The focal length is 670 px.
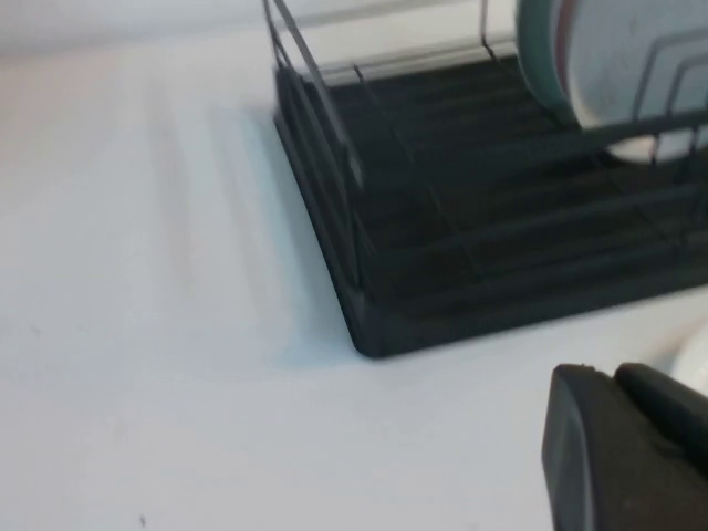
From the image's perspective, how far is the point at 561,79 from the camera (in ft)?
1.416

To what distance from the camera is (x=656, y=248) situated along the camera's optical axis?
417mm

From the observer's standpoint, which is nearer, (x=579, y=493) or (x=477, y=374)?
(x=579, y=493)

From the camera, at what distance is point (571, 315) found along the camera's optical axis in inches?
16.24

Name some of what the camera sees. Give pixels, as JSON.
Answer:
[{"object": "plate", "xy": [697, 358]}]

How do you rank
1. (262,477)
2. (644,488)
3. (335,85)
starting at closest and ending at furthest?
(644,488) < (262,477) < (335,85)

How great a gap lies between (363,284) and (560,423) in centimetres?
28.5

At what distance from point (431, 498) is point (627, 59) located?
11.82 inches

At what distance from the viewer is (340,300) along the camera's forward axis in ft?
1.447

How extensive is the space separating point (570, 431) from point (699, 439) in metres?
0.018

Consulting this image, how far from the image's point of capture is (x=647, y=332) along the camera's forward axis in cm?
40.1

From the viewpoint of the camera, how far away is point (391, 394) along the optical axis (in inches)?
15.27

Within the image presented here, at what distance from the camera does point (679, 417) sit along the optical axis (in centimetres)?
9.6

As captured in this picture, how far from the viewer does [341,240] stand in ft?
1.425

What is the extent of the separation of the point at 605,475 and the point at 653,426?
18mm

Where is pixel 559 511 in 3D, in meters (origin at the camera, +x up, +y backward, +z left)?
(-0.038, -0.110, -0.034)

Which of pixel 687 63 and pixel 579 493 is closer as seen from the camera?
pixel 579 493

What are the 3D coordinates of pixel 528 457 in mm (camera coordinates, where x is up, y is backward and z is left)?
(-94, -348, -93)
